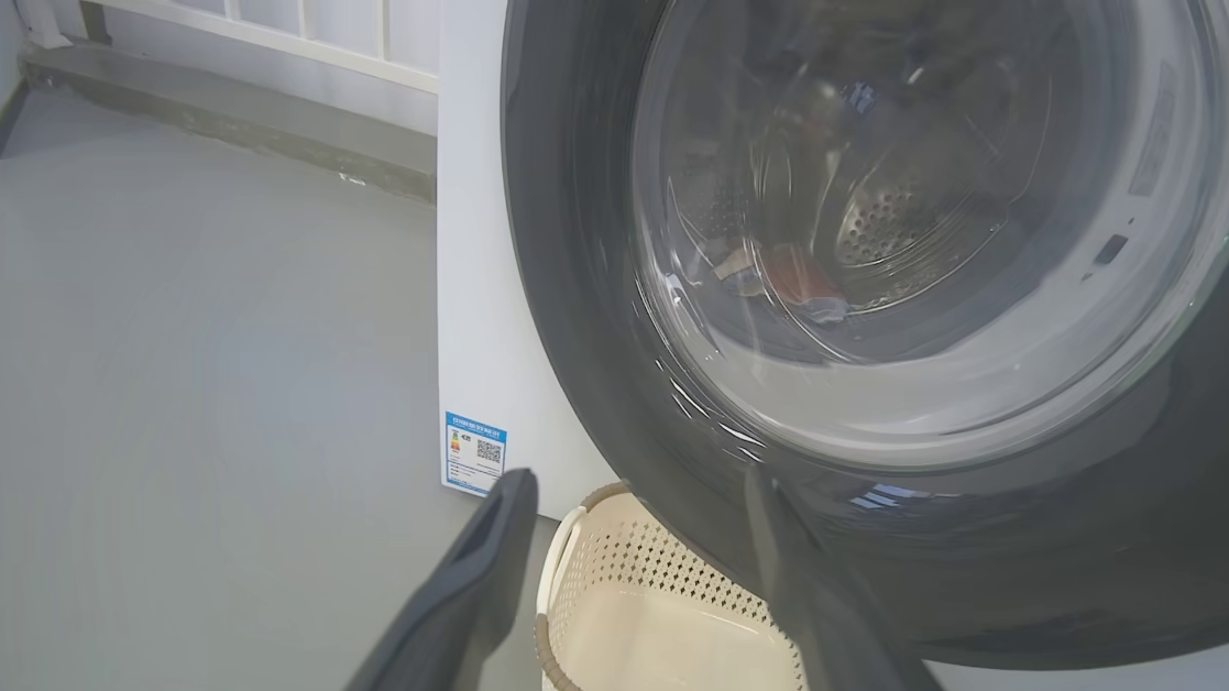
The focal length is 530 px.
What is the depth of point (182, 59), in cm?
110.2
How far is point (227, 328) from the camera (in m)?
0.710
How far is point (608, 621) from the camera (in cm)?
54.8
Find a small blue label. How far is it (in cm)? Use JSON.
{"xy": [473, 441], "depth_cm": 55.2}
